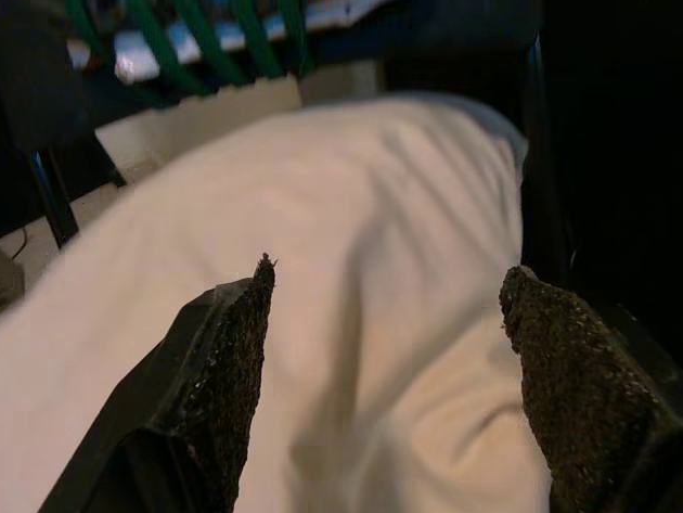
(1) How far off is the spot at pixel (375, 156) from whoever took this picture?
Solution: 9.7 inches
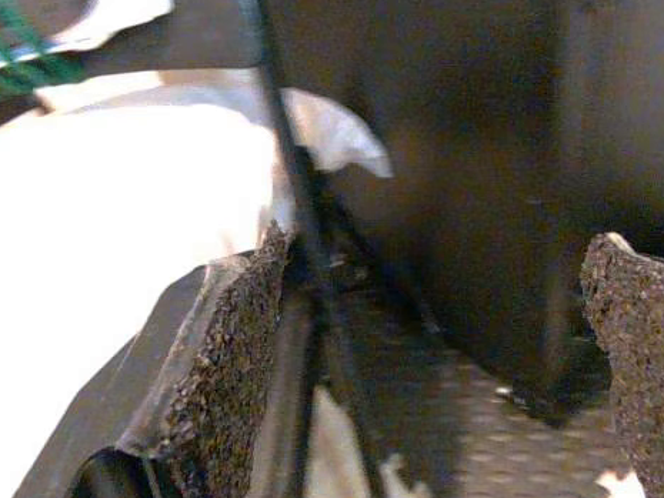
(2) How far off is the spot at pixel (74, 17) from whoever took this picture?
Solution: 16.1 inches
